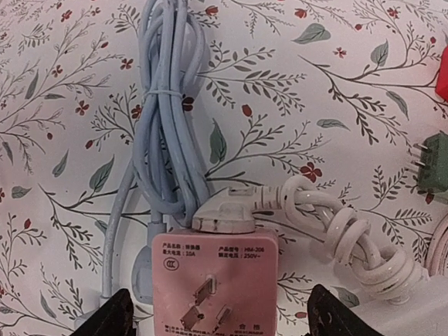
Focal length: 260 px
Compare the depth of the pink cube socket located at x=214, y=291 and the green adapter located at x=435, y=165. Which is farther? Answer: The green adapter, I'd say.
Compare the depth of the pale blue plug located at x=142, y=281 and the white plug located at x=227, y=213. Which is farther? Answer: The pale blue plug, I'd say.
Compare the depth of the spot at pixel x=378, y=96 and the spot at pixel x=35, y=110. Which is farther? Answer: The spot at pixel x=35, y=110, I'd say.
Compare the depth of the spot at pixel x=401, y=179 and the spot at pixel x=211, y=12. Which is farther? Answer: The spot at pixel x=211, y=12, I'd say.
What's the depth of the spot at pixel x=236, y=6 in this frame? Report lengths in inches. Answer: It's roughly 8.0 inches from the lens.
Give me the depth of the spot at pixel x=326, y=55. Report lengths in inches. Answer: Approximately 7.3 inches.
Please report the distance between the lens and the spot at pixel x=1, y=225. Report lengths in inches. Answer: The camera is 7.8 inches from the spot at pixel x=1, y=225.
